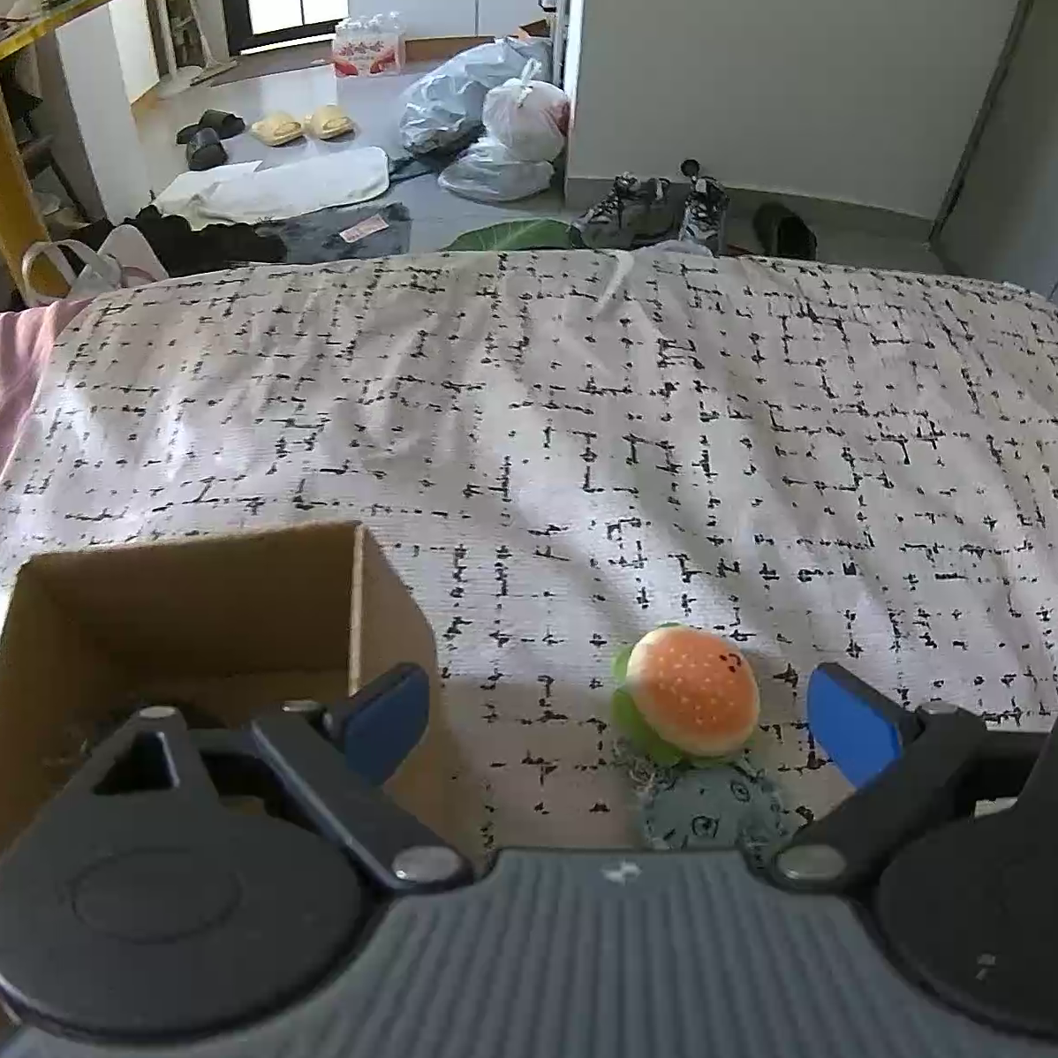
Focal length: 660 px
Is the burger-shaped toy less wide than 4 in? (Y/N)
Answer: Y
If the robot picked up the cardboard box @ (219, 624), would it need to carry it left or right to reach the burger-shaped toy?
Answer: right
